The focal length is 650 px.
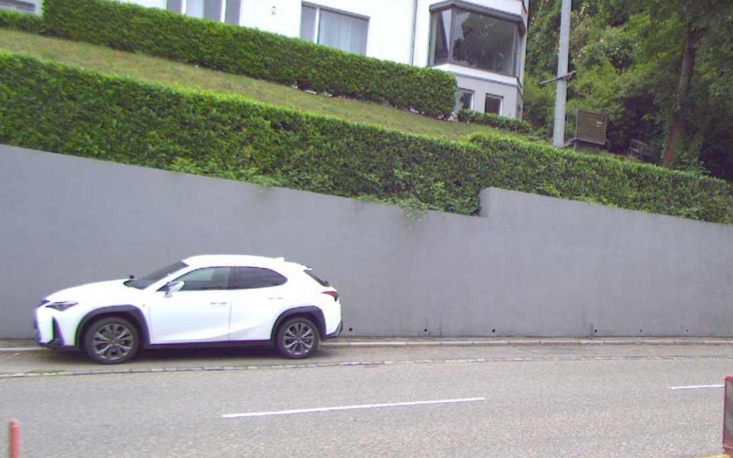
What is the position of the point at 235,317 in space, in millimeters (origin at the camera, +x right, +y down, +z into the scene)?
(-1968, 1324, 10461)

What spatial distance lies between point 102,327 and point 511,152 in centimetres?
991

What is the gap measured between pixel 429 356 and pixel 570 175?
7386 millimetres

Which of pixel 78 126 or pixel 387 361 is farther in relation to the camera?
pixel 78 126

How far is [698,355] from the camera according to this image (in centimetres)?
1190

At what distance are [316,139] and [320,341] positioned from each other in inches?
170

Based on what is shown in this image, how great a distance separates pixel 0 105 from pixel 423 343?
822 cm

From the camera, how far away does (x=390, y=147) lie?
584 inches

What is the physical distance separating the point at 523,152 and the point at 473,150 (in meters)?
1.36

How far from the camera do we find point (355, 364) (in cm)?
1008

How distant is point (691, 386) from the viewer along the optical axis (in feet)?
27.5

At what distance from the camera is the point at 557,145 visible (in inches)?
637

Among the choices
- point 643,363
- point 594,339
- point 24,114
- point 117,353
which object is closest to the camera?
point 117,353

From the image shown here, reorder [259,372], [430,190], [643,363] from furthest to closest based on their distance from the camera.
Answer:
[430,190] → [643,363] → [259,372]

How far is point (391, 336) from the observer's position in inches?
505

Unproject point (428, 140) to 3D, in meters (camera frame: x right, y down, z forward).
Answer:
(1.44, -1.96, 15.17)

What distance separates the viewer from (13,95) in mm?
12564

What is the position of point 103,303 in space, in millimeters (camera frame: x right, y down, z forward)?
(-3607, 1026, 9853)

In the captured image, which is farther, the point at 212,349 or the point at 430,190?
the point at 430,190

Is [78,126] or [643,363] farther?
[78,126]

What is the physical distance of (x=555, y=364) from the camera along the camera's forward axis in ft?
34.0

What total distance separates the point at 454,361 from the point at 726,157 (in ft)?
71.1

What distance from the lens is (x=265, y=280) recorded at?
10626 millimetres
